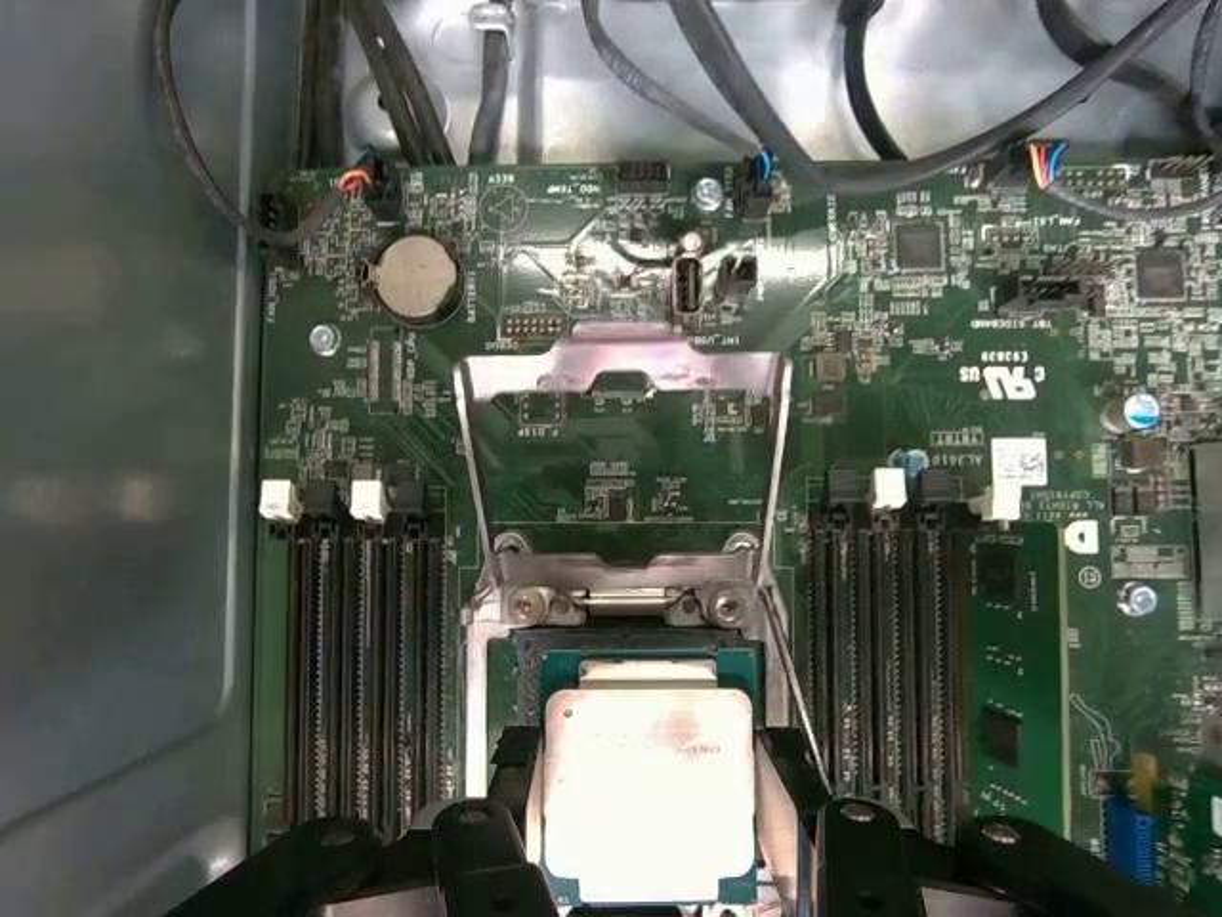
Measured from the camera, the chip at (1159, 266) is 18.2 cm away.
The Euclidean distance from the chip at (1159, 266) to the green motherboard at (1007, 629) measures 10.0 cm.
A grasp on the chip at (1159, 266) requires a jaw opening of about 1.1 cm.
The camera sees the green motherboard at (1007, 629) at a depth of 15.8 cm.
